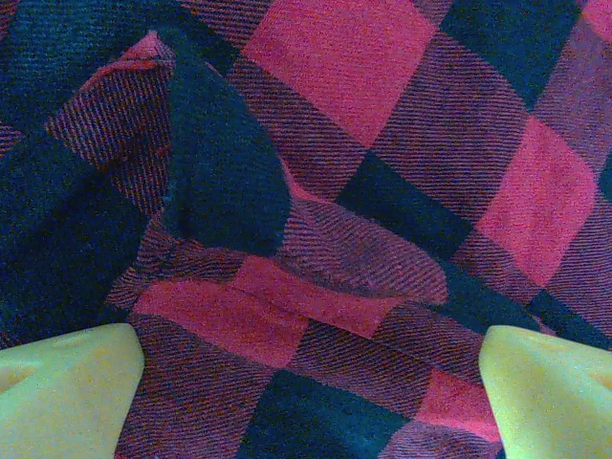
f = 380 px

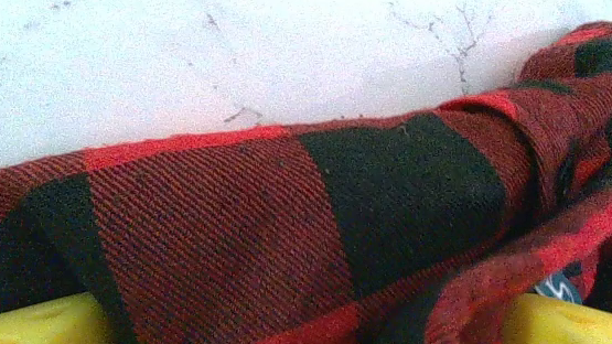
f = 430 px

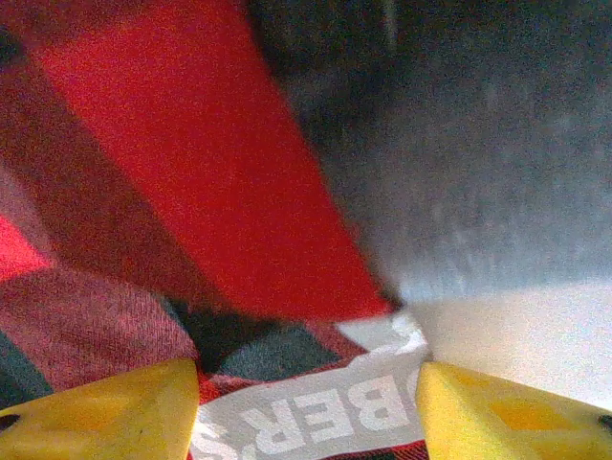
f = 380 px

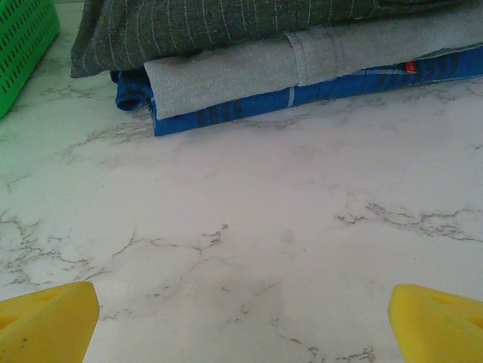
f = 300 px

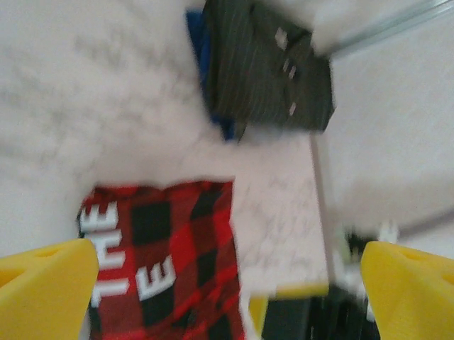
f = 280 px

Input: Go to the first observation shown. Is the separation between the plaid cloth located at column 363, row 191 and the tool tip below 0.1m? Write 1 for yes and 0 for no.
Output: 1
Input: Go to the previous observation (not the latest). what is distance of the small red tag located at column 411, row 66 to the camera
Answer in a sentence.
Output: The distance from the camera to the small red tag located at column 411, row 66 is 0.209m.
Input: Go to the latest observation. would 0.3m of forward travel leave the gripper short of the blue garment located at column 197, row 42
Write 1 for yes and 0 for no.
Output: 1
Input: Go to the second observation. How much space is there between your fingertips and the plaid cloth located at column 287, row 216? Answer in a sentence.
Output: The plaid cloth located at column 287, row 216 is located 0.027m from the end effector's fingertips.
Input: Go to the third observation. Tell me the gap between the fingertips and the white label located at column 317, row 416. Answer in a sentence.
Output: Measured from the fingertips, the white label located at column 317, row 416 is 0.013m away.
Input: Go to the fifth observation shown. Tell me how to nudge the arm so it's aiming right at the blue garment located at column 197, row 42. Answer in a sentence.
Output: The end effector points straight at the blue garment located at column 197, row 42 after shifting 0.053m left and 0.031m up.
